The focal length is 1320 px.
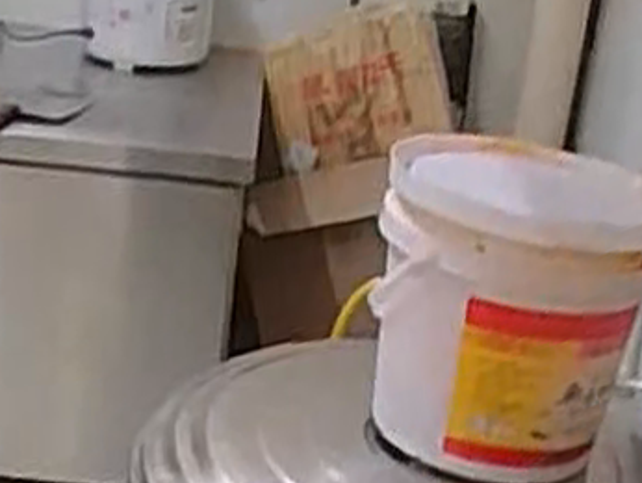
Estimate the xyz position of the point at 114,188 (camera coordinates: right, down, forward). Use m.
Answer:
(-0.317, -0.081, 2.016)

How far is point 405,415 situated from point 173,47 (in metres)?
1.419

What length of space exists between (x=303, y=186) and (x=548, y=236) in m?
1.442

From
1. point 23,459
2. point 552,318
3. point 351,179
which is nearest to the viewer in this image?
point 552,318

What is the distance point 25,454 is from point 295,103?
2.602ft

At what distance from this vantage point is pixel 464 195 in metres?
1.081

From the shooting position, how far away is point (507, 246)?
41.17 inches

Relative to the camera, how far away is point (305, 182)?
2458 mm

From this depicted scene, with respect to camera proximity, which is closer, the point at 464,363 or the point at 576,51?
the point at 464,363

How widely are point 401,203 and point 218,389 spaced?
0.956ft

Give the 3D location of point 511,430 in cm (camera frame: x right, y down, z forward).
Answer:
(15.7, 15.5, 110.0)

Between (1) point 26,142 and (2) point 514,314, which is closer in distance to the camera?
(2) point 514,314

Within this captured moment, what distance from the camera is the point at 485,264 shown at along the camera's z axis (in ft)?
3.467

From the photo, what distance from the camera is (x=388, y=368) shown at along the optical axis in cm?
114.5

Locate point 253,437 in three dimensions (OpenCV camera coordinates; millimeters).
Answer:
(-60, 174, 1185)

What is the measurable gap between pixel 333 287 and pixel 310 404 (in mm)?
1400

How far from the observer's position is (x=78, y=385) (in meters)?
2.173

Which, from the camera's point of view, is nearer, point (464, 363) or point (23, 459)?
point (464, 363)

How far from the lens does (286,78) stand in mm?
2408

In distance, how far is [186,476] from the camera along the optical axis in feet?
3.765

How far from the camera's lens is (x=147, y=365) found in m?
2.165

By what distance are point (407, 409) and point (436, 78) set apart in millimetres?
1341

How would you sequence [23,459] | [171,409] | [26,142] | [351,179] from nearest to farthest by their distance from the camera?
[171,409] → [26,142] → [23,459] → [351,179]
